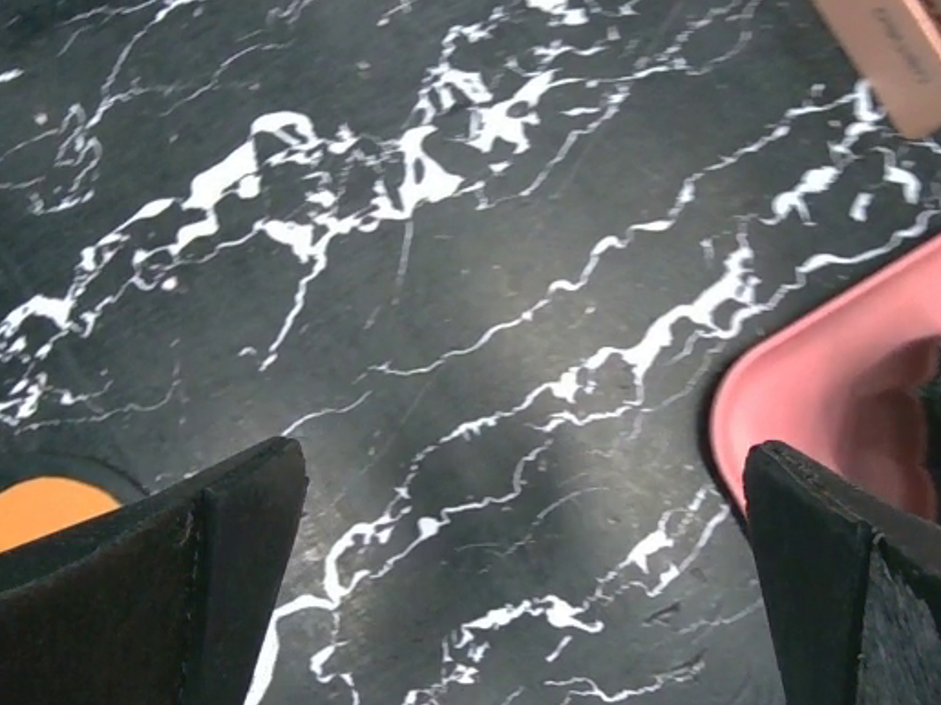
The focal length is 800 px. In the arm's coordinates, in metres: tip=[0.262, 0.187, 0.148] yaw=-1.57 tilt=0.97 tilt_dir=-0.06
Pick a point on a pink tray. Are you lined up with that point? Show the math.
Pink tray: at (819, 389)
Going straight down, the gripper lands at: (499, 447)
Gap right in the picture ≈ 0.118 m
Gap up in the picture ≈ 0.021 m
Picture right, in the arm's axes = (cos(yaw), sin(yaw)) = (cos(-1.57), sin(-1.57)) = (0.001, -1.000)
Picture up, in the arm's axes = (-sin(yaw), cos(yaw)) = (1.000, 0.001)
Move = gap right × picture right + gap up × picture up = 0.118 × (0.001, -1.000) + 0.021 × (1.000, 0.001) = (0.021, -0.118) m
New position = tip + move = (0.262, 0.187) + (0.021, -0.118) = (0.283, 0.069) m
Length of the move = √(0.021² + (-0.118)²) = 0.120 m
Lined up (within 0.02 m)? 0.120 ≥ 0.02, so no
